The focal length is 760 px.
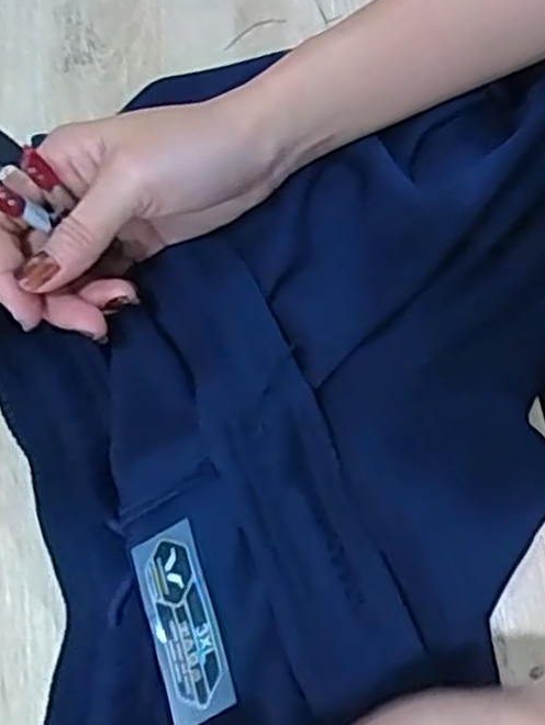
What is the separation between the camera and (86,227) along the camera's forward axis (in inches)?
12.07

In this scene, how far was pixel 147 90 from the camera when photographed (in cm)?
37.2

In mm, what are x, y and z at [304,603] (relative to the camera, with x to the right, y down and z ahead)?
(14, 86, 309)

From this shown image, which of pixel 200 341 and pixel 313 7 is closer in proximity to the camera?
pixel 200 341

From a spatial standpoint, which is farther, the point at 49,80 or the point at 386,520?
the point at 49,80

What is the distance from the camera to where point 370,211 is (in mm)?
338

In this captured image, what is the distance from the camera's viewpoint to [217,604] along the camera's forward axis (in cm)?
31.1

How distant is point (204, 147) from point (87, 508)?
0.505 ft

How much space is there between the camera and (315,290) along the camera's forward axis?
0.342 metres

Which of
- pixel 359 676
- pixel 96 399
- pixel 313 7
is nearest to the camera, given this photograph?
pixel 359 676

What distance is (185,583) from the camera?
1.048 ft

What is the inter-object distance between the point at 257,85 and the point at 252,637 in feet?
0.715

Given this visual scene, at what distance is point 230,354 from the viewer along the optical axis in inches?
13.47

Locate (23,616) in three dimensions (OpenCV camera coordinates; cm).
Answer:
(-10.0, 10.0, 36.2)

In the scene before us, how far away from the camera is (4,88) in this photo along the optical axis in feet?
1.330

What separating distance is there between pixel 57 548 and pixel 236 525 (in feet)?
0.244

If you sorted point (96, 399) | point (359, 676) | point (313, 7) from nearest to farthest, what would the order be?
1. point (359, 676)
2. point (96, 399)
3. point (313, 7)

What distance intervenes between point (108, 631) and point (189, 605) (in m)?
0.035

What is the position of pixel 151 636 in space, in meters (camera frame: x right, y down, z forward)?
(-0.043, 0.099, 0.325)

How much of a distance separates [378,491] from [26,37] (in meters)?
0.309

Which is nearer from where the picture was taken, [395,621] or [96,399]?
[395,621]

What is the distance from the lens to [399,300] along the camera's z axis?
1.080ft

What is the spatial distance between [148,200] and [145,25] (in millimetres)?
155
